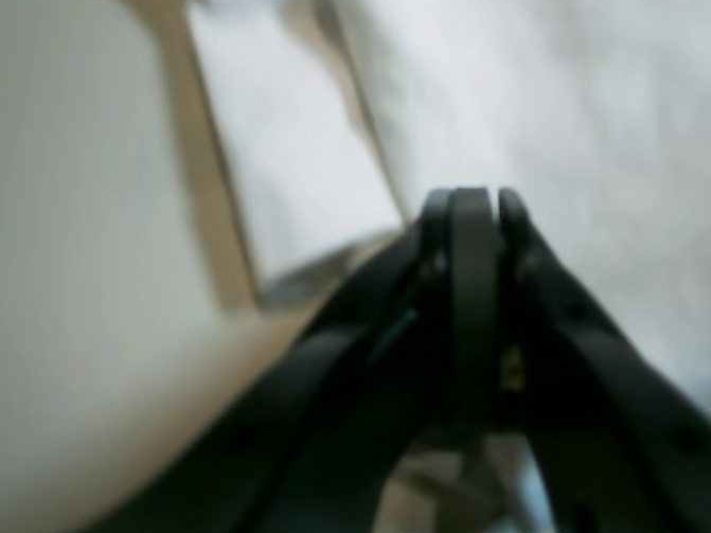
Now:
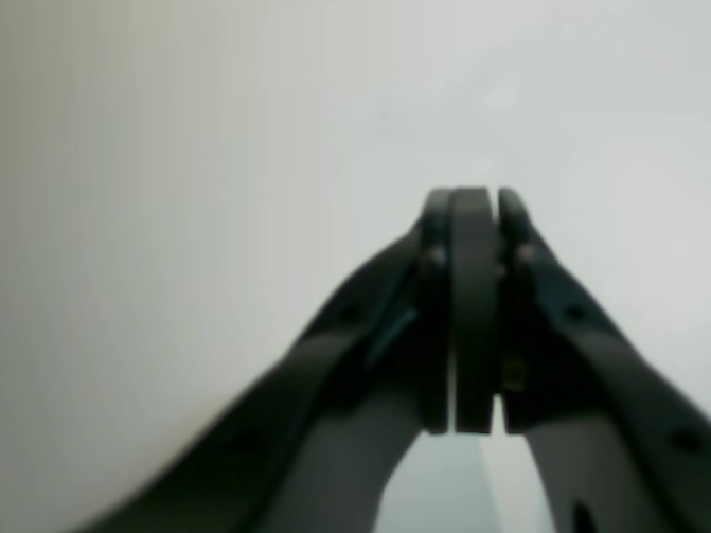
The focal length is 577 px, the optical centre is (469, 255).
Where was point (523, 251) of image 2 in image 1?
on the gripper
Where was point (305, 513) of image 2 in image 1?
on the gripper
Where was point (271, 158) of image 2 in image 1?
out of view
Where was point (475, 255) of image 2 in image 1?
on the gripper
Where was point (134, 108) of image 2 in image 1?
out of view
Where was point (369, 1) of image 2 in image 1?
out of view
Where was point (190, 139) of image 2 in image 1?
out of view
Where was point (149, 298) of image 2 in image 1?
out of view
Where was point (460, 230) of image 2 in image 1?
on the gripper
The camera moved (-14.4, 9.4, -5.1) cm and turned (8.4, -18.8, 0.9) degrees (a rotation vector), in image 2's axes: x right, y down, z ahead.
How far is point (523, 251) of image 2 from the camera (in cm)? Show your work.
Same point in image 1: it moves with the camera, so can't triangulate
Depth by eye ≈ 10.0 cm
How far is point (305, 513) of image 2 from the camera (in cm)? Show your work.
Same point in image 1: it moves with the camera, so can't triangulate
Depth by eye ≈ 6.3 cm
